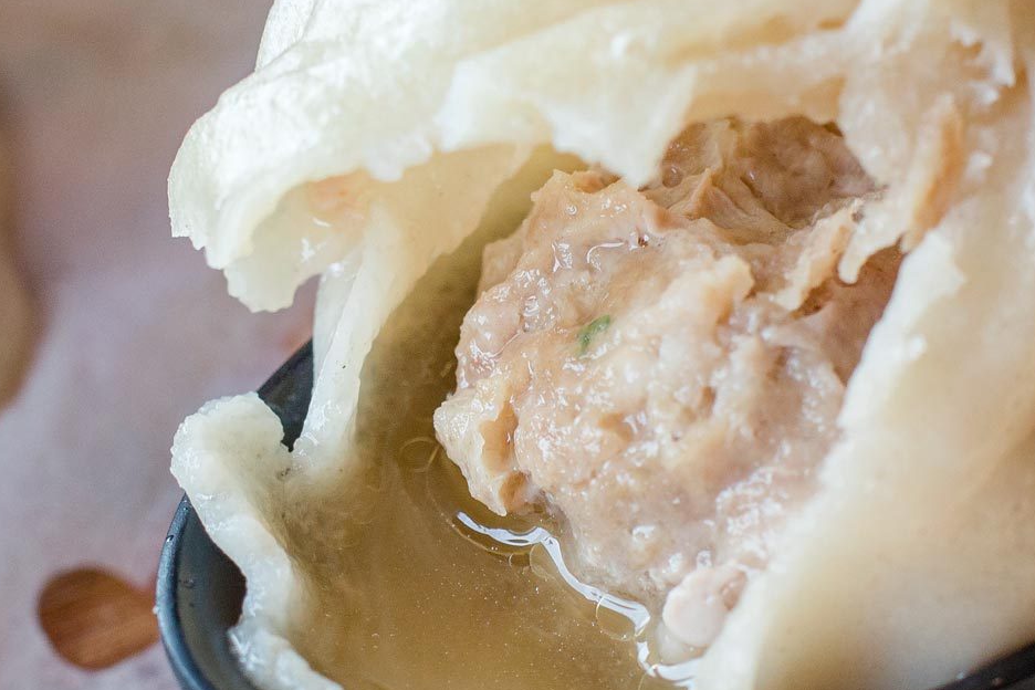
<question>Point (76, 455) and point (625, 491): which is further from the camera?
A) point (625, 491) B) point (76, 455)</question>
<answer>B</answer>
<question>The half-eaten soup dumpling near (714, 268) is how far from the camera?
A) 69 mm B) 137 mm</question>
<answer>B</answer>
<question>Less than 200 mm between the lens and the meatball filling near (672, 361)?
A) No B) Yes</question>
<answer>B</answer>
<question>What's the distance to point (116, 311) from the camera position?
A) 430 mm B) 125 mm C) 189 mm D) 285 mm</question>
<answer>C</answer>
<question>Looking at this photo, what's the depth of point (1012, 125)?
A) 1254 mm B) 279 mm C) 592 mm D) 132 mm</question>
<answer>D</answer>
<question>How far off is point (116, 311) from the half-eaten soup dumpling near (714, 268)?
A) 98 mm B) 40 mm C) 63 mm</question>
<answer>C</answer>
